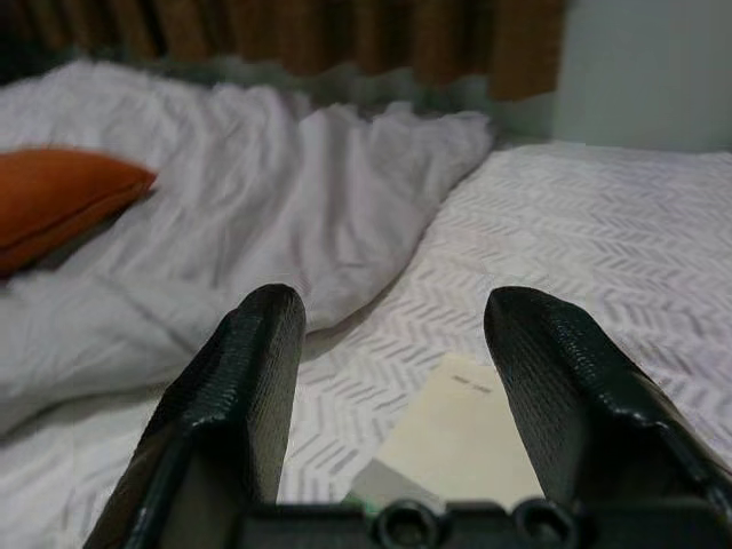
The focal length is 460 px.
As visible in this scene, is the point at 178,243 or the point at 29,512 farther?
the point at 178,243

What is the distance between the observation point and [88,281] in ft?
1.55

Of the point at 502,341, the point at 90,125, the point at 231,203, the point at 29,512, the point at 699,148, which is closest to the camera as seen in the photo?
the point at 502,341

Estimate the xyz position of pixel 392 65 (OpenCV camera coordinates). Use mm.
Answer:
(53, -409, 922)

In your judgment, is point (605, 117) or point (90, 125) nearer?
point (605, 117)

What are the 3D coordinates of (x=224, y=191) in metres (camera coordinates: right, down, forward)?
(-0.230, -0.129, 0.752)

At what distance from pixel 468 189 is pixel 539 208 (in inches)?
4.77

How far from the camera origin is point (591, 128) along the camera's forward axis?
87.4 centimetres

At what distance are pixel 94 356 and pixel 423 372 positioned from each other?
0.30 m

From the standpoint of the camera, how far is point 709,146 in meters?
0.81

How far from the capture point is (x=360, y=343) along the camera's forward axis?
0.49 m

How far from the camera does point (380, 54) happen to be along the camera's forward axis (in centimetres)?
89.1

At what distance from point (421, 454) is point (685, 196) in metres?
0.60

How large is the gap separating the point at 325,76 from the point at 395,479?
895mm

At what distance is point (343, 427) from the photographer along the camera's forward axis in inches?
15.89

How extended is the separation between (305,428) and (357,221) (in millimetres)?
313

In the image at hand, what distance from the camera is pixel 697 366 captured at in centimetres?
43.2

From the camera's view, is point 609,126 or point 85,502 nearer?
point 85,502

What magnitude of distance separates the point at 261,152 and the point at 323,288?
0.44 meters

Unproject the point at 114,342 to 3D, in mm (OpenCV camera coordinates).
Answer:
(-224, 64, 412)

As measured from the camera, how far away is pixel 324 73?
1.02 metres

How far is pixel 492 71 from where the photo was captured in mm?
809

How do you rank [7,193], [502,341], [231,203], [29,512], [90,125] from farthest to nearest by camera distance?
[90,125]
[231,203]
[7,193]
[29,512]
[502,341]
